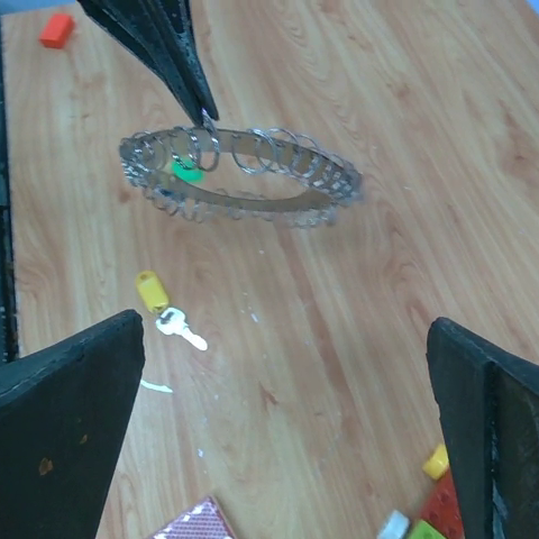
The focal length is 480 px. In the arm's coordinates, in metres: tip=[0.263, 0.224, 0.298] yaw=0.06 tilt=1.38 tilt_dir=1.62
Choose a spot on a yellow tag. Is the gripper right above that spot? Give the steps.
Yellow tag: at (152, 291)
Where the gripper would land: (278, 453)
Gap right in the picture ≈ -0.125 m
Gap up in the picture ≈ 0.144 m
Picture right, in the arm's axes = (cos(yaw), sin(yaw)) = (cos(0.06), sin(0.06)) = (0.998, 0.060)
Picture up, in the arm's axes = (-sin(yaw), cos(yaw)) = (-0.060, 0.998)
Move = gap right × picture right + gap up × picture up = -0.125 × (0.998, 0.060) + 0.144 × (-0.060, 0.998) = (-0.133, 0.136) m
Target = tip + move = (0.263, 0.224) + (-0.133, 0.136) = (0.130, 0.360) m
Distance to move = √((-0.133)² + 0.136²) = 0.190 m
Lined up (within 0.02 m)? 0.190 ≥ 0.02, so no
